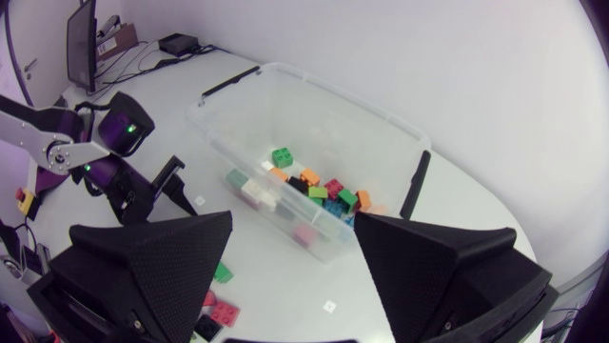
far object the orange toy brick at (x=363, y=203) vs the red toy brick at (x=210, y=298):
The orange toy brick
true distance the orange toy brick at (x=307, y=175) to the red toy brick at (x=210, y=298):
25.2 centimeters
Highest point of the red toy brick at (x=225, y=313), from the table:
2.3 centimeters
